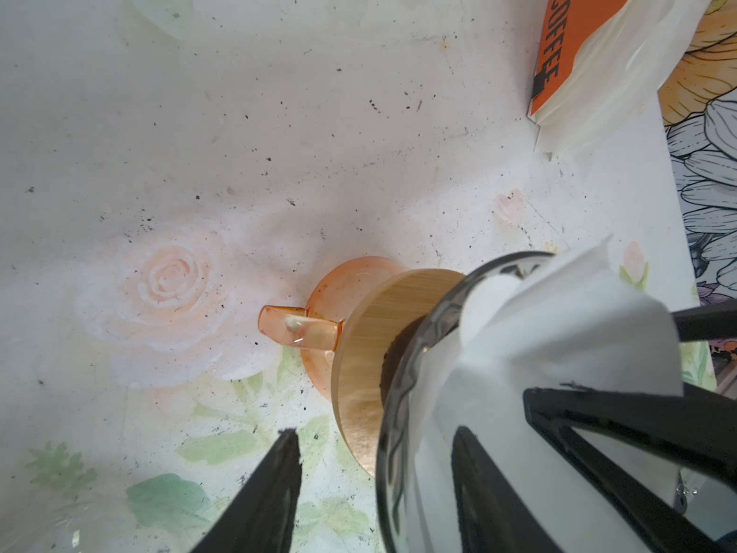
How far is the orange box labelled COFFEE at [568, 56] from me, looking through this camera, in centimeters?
26.4
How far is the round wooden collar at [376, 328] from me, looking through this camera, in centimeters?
14.3
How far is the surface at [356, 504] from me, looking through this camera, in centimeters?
24.6
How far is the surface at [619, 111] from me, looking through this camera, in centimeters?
25.8
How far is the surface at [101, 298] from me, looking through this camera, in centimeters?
18.9
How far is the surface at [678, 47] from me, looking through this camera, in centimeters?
22.8
